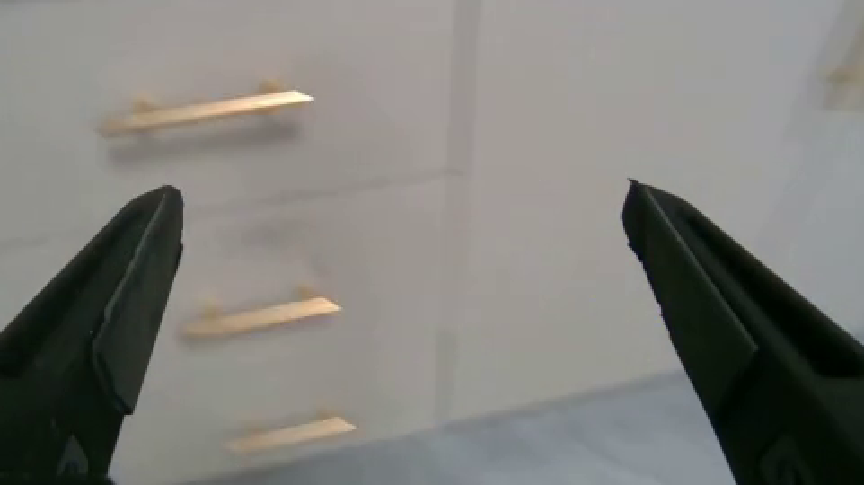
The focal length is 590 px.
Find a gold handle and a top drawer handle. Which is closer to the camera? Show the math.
Gold handle: at (216, 324), depth ≈ 55.5 cm
Top drawer handle: at (153, 117), depth ≈ 42.0 cm
Depths: 42.0 < 55.5
Closer: top drawer handle
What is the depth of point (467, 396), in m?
0.722
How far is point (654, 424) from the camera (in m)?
0.900
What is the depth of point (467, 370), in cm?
68.8
